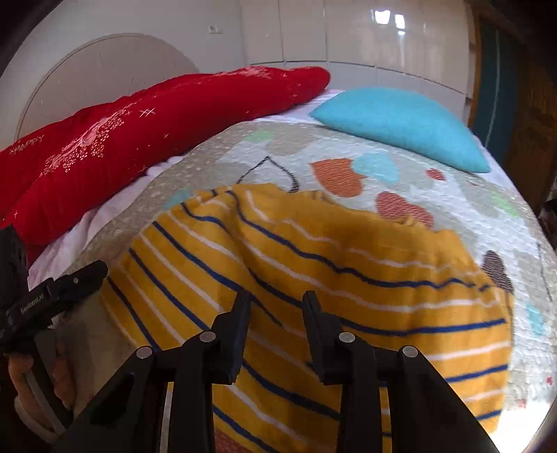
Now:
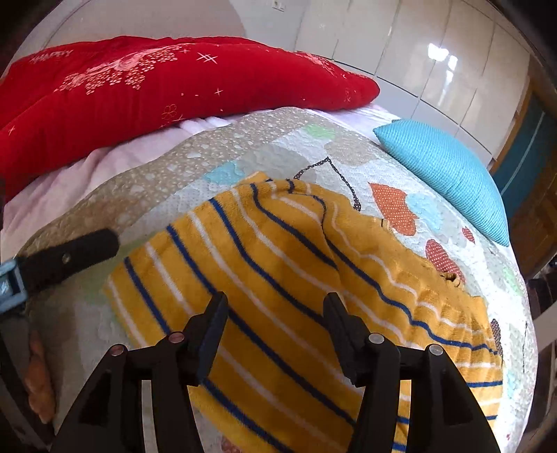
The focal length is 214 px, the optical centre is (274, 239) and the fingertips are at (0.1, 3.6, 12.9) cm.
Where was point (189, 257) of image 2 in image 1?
[144, 265]
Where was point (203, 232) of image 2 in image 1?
[150, 245]
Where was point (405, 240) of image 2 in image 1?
[349, 201]
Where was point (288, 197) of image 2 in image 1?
[211, 201]
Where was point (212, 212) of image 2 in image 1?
[154, 230]
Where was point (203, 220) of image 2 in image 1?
[149, 238]
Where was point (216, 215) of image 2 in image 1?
[157, 231]
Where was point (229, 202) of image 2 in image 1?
[165, 219]
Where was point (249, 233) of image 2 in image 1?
[182, 235]
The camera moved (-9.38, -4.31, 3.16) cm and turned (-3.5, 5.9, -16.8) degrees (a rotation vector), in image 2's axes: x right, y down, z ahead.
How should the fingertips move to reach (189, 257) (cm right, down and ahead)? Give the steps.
Match in image 1: (144, 265)
Lens distortion: too large to triangulate
Depth ≈ 14.4 cm
Right of the camera ≈ -6.1 cm
Down from the camera ≈ 1.2 cm
Offset = (right, down, depth) - fingertips = (-6.1, 1.2, 14.4) - (0.1, 3.6, 12.9) = (-6.2, -2.4, 1.5) cm
Between the fingers? no
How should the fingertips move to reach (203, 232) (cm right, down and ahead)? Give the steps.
Match in image 1: (150, 245)
Lens distortion: too large to triangulate
Depth ≈ 15.4 cm
Right of the camera ≈ -5.3 cm
Down from the camera ≈ -0.5 cm
Offset = (right, down, depth) - fingertips = (-5.3, -0.5, 15.4) - (0.1, 3.6, 12.9) = (-5.4, -4.1, 2.5) cm
Between the fingers? no
